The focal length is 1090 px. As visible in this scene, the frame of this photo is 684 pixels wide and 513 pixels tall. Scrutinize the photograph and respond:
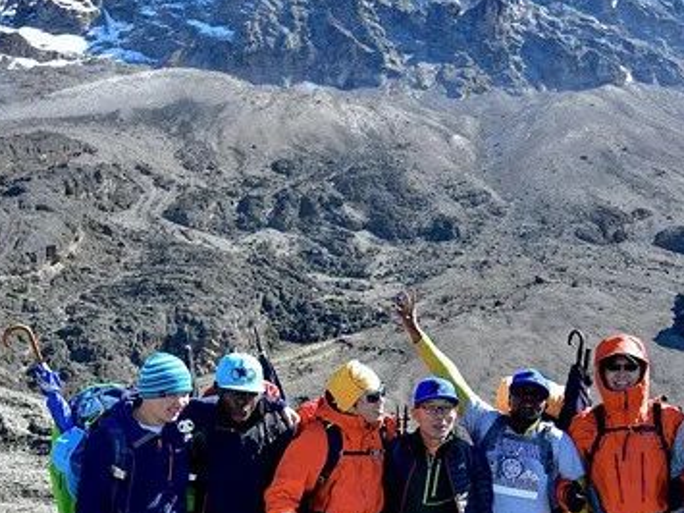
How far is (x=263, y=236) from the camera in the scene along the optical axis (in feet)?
218

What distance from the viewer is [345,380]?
16.7ft

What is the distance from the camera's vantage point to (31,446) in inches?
726

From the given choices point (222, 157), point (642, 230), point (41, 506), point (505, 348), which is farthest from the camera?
point (222, 157)

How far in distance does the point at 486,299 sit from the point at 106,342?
17226 millimetres

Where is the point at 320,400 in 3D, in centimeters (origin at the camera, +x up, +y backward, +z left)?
(-68, -517, 10)

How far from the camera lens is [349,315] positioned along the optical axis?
177ft

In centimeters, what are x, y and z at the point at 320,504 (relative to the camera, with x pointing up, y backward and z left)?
(-115, -503, 10)

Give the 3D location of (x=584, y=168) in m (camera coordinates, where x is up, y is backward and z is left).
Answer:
(6.26, -77.09, -17.32)

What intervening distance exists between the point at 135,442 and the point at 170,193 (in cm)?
6570

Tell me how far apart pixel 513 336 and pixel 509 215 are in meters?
26.9

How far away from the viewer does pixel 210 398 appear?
17.9 ft

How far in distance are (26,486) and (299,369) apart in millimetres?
30604

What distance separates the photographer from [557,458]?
5130mm

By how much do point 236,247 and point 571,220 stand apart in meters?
20.7

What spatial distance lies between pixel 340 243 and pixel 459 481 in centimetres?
6214

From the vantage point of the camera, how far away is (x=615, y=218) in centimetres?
6740

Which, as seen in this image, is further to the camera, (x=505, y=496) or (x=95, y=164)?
(x=95, y=164)

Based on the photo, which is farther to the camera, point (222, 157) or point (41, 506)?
point (222, 157)

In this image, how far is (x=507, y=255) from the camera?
202ft

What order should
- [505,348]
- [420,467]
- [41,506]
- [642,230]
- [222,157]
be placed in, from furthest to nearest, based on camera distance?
[222,157] → [642,230] → [505,348] → [41,506] → [420,467]

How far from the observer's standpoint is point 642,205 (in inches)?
2790

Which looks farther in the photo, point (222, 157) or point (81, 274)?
point (222, 157)
